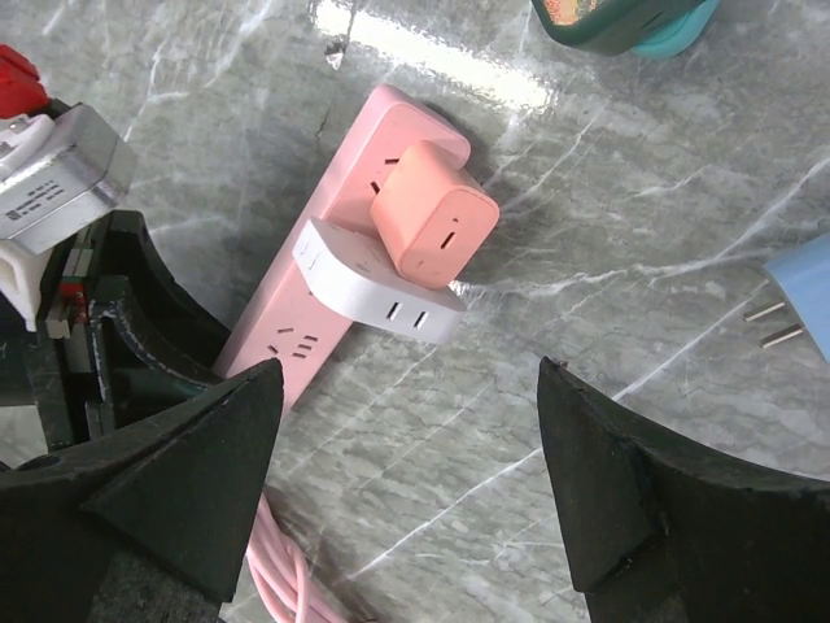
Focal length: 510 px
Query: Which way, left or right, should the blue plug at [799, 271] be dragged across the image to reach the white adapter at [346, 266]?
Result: left
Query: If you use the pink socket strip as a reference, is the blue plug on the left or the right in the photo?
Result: right
